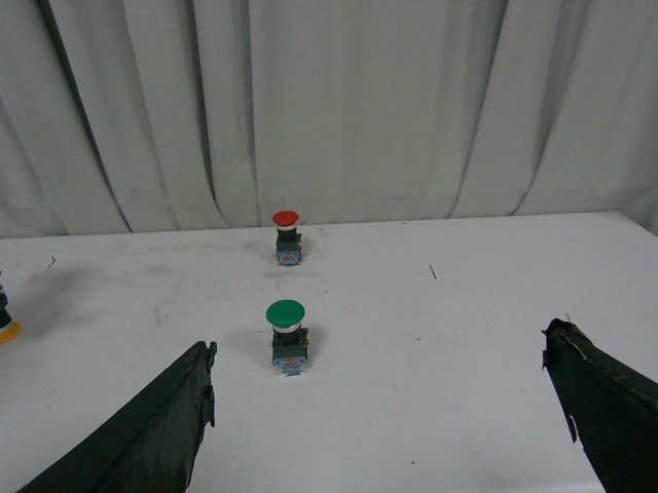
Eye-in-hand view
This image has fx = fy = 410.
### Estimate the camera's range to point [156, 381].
It's 3.2 inches away.

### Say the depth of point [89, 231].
Point [89, 231] sits about 28.0 inches away.

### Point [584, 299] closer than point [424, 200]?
yes

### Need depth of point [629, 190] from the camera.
Maybe 27.8 inches.

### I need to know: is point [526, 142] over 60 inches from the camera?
no

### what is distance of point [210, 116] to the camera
Somewhere near 23.5 inches.

